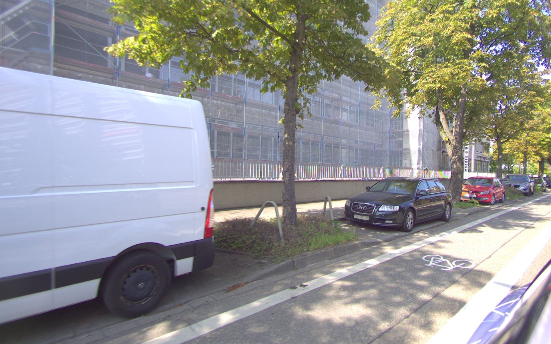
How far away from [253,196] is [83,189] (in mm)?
7693

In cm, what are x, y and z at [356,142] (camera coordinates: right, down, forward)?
(833, -243, 2790)

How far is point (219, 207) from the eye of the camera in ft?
30.9

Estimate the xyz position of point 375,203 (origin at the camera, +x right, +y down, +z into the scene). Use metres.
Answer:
(2.78, 0.89, 7.64)

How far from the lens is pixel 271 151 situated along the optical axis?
67.8 feet

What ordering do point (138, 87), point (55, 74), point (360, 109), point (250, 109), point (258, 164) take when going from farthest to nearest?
point (360, 109) → point (250, 109) → point (258, 164) → point (138, 87) → point (55, 74)

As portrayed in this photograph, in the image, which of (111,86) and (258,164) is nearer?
(111,86)

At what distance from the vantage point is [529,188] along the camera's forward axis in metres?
21.2

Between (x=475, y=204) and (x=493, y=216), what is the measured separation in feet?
9.90

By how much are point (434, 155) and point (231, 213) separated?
31.6m

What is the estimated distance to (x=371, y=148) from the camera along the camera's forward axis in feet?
97.2

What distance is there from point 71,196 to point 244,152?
16576mm

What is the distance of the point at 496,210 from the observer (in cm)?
1221

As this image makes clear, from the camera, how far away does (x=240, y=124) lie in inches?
742

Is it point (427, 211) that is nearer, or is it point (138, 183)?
point (138, 183)

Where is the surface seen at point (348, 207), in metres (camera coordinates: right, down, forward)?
(2.18, 1.08, 8.15)

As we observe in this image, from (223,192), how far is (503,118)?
61.2 ft

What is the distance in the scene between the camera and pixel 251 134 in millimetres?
19485

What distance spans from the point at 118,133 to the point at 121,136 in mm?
40

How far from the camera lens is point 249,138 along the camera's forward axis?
19.4 metres

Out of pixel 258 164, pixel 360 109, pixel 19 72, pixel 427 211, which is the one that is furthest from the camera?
pixel 360 109

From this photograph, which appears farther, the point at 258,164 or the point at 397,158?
the point at 397,158

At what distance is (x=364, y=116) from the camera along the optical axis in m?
28.7
